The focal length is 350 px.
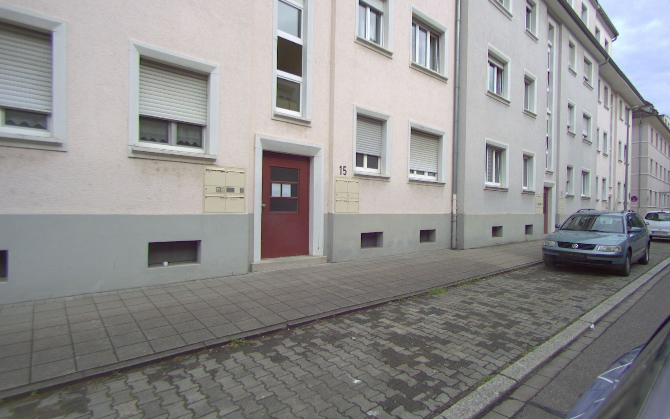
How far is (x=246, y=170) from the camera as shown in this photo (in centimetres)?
644

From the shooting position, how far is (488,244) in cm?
1160

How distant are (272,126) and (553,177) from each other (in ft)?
48.3

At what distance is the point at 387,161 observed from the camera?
8.98 m

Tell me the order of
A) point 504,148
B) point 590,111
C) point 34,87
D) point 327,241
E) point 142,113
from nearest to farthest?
point 34,87, point 142,113, point 327,241, point 504,148, point 590,111

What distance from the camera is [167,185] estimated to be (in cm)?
551

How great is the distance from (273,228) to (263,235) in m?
0.27

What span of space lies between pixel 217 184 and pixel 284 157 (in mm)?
1718

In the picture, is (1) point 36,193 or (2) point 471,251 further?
(2) point 471,251

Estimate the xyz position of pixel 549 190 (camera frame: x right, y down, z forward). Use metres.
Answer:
(10.36, -0.69, 16.42)

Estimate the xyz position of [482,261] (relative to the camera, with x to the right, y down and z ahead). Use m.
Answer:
(3.80, 1.35, 8.66)

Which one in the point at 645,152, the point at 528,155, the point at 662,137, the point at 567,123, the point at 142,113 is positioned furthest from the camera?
the point at 662,137

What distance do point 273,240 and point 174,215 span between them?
214 cm

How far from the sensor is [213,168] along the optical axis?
603cm

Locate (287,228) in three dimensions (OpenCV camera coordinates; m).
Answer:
(-0.92, 0.48, 7.38)

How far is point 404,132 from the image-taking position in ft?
30.8

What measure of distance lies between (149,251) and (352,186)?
4442 mm

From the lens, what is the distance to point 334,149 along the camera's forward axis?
25.7 ft

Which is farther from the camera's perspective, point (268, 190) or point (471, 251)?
point (471, 251)

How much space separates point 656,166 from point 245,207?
44672mm

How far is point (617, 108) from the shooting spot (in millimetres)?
25559

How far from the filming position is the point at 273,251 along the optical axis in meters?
7.17
